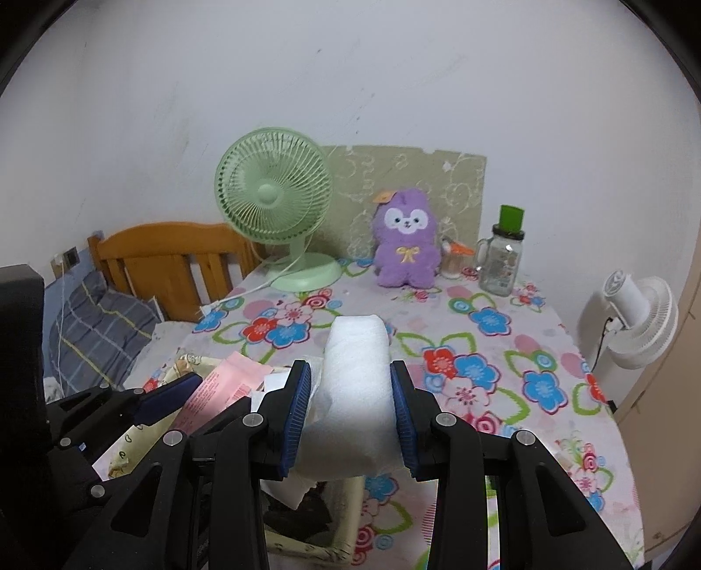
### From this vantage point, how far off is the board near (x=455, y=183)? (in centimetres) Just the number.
55

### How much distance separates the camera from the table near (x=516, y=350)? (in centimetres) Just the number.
37

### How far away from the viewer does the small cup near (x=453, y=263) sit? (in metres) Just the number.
0.57

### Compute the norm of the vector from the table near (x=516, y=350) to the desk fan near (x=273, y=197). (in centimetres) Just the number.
47

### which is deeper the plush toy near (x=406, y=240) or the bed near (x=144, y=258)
bed

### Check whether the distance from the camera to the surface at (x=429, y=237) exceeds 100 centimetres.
no

